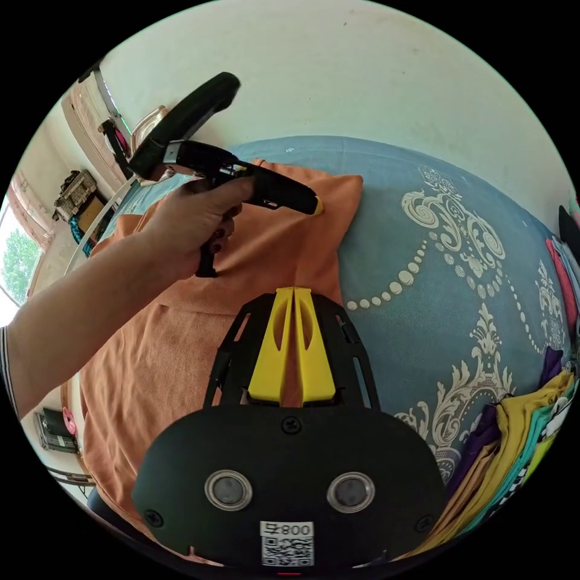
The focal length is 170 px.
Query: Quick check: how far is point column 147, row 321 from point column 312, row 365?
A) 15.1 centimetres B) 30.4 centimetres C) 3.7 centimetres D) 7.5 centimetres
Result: B) 30.4 centimetres
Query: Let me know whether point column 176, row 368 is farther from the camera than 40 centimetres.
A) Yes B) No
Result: B) No
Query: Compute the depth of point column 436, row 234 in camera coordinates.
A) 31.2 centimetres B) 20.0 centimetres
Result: B) 20.0 centimetres
